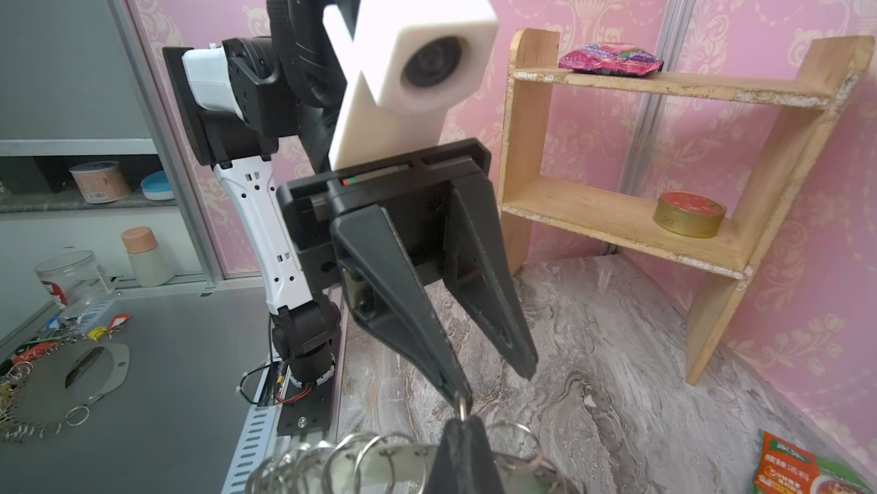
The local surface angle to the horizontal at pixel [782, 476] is 10 deg.
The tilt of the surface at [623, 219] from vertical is 90 deg.
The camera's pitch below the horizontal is 30 deg.
